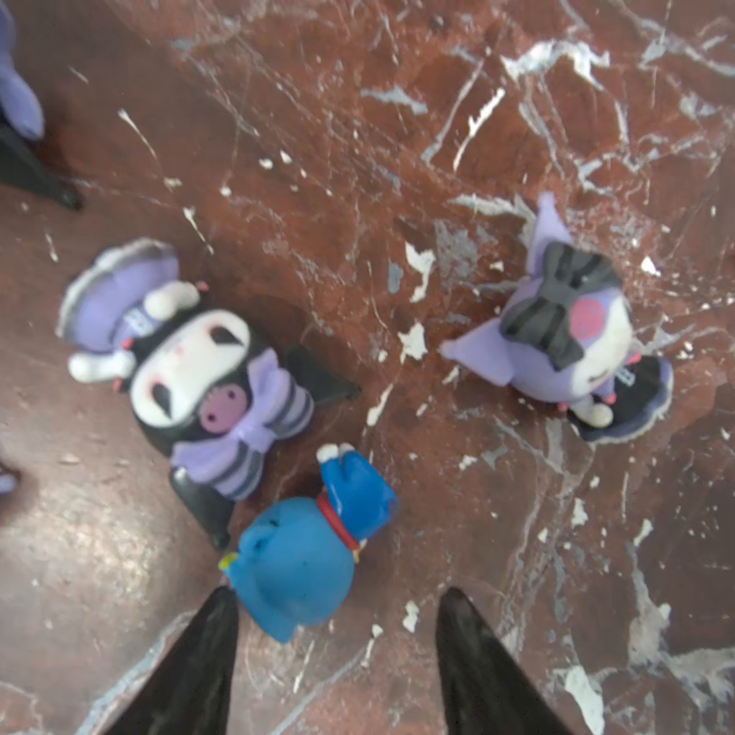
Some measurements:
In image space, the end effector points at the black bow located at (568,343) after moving up.
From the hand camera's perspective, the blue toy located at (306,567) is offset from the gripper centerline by 0.003 meters up.
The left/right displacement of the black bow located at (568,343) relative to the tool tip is 0.062 meters to the right.
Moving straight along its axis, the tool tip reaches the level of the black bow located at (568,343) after 0.035 meters.
